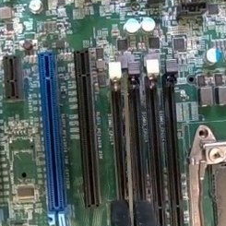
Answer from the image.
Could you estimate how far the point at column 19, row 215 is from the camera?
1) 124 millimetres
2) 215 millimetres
2)
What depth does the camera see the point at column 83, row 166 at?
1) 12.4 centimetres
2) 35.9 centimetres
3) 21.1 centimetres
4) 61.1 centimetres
3)
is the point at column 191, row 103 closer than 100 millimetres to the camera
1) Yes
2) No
2)
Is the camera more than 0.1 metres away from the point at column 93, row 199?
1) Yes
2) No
1)
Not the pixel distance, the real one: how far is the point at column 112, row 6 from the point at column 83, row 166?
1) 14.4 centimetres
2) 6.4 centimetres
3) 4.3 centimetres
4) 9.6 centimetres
4)
